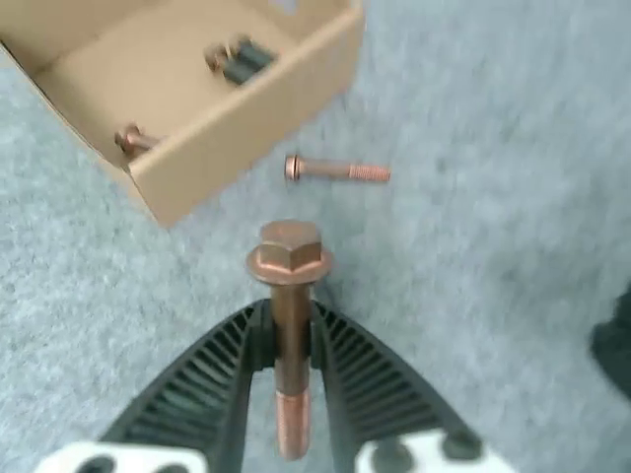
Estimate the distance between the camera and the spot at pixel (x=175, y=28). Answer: That's 38.0 cm.
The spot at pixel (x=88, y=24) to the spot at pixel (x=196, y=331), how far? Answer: ~26.8 cm
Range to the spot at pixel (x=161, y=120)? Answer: 33.8 cm or so.
